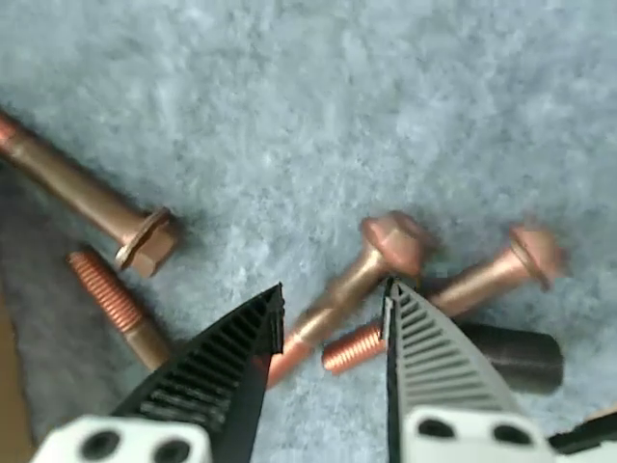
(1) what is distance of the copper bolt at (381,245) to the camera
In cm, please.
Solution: 11.4cm
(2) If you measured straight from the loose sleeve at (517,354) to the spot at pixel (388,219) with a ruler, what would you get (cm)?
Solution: 5.1cm
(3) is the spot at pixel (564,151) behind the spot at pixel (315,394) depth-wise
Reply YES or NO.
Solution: NO
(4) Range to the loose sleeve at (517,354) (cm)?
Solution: 11.9cm
